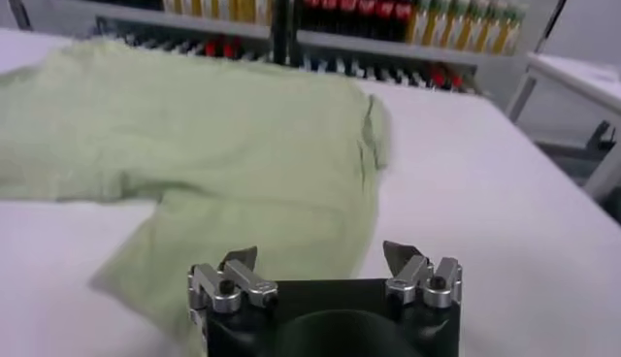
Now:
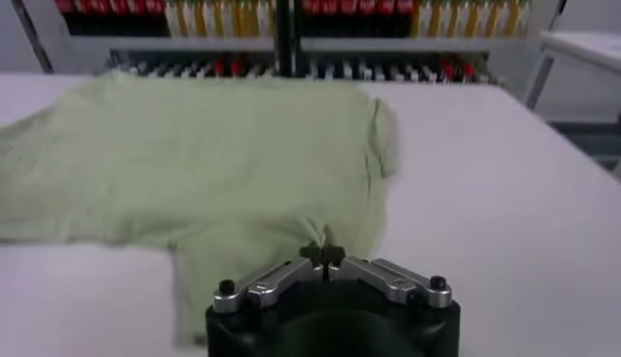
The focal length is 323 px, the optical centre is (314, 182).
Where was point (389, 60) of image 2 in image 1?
[381, 62]
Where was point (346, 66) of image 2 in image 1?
[340, 63]
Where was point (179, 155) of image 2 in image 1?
[172, 129]
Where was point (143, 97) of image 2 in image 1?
[135, 67]
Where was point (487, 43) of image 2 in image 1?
[476, 57]
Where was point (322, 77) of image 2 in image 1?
[315, 70]
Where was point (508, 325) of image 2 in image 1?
[485, 315]
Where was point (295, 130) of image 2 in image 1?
[291, 117]
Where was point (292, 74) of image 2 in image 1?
[286, 64]
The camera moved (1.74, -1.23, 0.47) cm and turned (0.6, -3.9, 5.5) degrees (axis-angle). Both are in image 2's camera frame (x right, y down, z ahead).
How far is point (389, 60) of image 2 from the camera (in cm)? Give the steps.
Same point in image 1: (381, 62)
Lens distortion: small
Corrected for the turn = (381, 62) rotated by (-0.6, 3.9, -5.5) degrees = (392, 57)
Disparity in x = 392 − 389 = 3 px, too small to triangulate
Depth ≈ 150.7 cm
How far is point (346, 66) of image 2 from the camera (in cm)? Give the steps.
Same point in image 1: (340, 63)
Lens distortion: small
Corrected for the turn = (340, 63) rotated by (-0.6, 3.9, -5.5) degrees = (351, 63)
Disparity in x = 351 − 346 = 5 px, too small to triangulate
Depth ≈ 141.1 cm
